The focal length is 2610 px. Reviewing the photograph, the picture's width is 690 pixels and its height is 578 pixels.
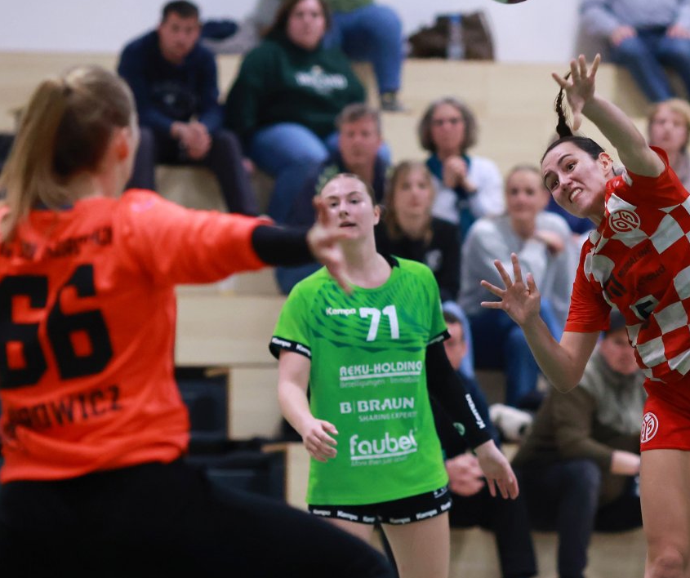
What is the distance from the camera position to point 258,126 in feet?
48.8

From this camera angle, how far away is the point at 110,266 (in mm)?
5183

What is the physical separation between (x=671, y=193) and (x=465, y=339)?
15.7ft

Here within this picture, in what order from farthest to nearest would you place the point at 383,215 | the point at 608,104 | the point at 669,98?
the point at 669,98
the point at 383,215
the point at 608,104

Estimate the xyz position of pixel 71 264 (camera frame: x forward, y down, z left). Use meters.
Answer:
(5.20, -0.05, 0.54)

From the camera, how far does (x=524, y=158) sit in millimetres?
16287

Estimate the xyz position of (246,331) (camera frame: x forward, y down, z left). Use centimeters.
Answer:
(1268, 20, 48)

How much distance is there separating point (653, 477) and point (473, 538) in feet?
13.0

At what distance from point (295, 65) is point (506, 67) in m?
2.72

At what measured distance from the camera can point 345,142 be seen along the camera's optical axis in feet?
42.3

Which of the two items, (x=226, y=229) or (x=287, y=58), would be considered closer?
(x=226, y=229)

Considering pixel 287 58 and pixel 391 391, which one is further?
pixel 287 58

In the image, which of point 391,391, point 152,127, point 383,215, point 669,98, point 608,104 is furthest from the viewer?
point 669,98

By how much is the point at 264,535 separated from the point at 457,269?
24.9 feet

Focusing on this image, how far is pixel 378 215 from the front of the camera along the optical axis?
8.34m

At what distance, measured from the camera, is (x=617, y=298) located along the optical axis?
24.0 ft

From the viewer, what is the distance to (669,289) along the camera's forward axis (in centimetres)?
707

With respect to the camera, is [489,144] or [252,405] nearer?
[252,405]

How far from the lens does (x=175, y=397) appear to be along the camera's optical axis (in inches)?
213

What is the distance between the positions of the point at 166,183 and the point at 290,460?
371cm

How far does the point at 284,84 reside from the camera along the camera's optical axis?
14.6 metres

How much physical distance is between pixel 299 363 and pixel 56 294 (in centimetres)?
283

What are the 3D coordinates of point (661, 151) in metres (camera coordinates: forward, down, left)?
(6.78, -0.36, -0.82)
